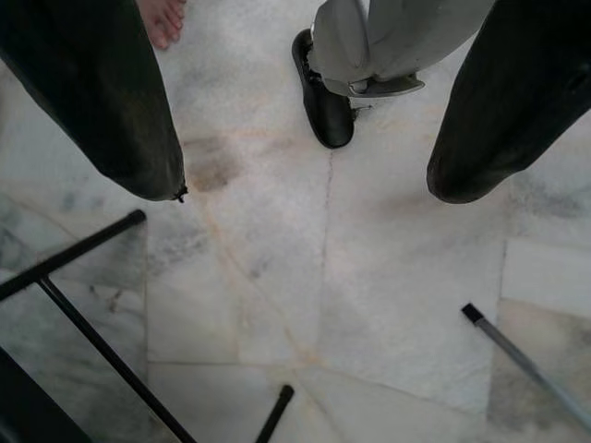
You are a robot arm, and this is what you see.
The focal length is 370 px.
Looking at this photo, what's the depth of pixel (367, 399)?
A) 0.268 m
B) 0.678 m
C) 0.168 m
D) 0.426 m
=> B) 0.678 m
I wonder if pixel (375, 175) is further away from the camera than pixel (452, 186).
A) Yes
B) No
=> A) Yes
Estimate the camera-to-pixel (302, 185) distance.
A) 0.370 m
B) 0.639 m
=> B) 0.639 m
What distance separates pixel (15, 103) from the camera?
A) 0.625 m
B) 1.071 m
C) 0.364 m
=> A) 0.625 m
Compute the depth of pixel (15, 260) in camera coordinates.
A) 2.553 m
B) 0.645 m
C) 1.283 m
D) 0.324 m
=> B) 0.645 m
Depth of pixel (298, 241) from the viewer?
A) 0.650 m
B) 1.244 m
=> A) 0.650 m
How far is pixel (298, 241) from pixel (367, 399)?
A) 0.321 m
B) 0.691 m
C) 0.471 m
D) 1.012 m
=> A) 0.321 m
